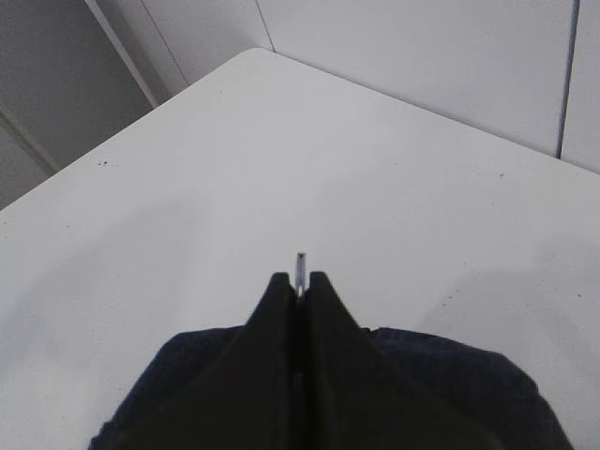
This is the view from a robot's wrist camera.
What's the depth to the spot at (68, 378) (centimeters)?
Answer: 38.4 centimeters
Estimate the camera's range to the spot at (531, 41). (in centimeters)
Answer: 34.3 centimeters
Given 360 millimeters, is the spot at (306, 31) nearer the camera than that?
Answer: Nope
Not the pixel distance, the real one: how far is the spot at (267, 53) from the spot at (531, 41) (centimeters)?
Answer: 39.4 centimeters
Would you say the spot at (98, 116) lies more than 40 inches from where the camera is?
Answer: Yep
